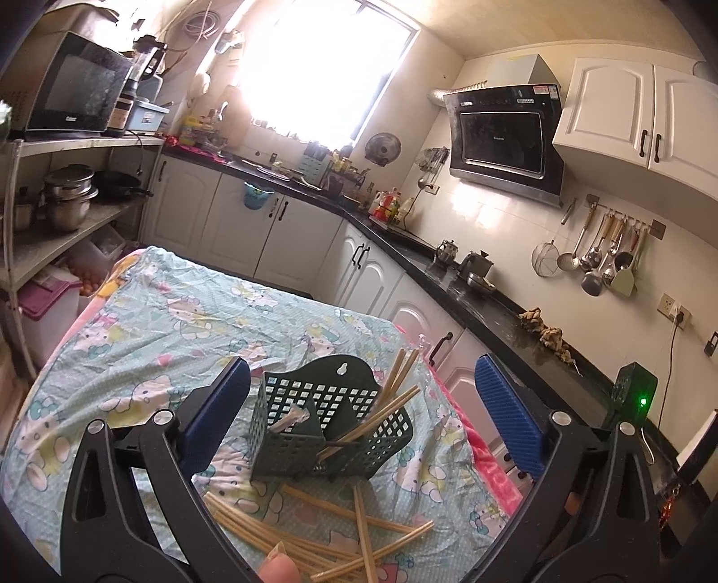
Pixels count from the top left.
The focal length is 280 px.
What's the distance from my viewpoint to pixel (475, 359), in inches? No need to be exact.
27 in
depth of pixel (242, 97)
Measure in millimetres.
1572 mm
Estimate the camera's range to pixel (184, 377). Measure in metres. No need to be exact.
0.32 m
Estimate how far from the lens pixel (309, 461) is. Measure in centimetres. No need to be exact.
26 cm
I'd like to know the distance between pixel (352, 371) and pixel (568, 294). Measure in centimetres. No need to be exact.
109 cm
